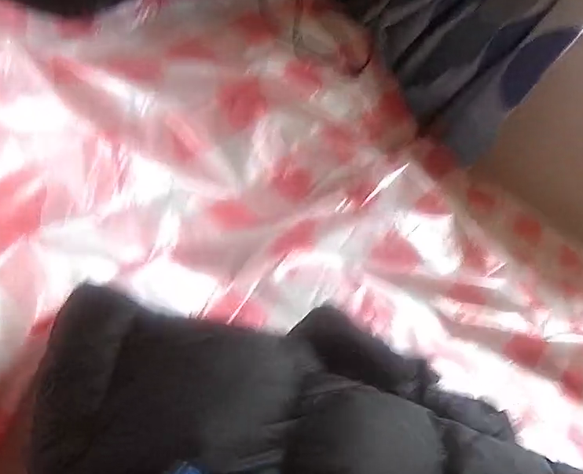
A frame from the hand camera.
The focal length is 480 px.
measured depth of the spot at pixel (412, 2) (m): 0.754
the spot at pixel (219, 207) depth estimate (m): 0.446
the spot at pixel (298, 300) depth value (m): 0.425
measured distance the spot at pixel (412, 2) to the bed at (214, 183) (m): 0.527
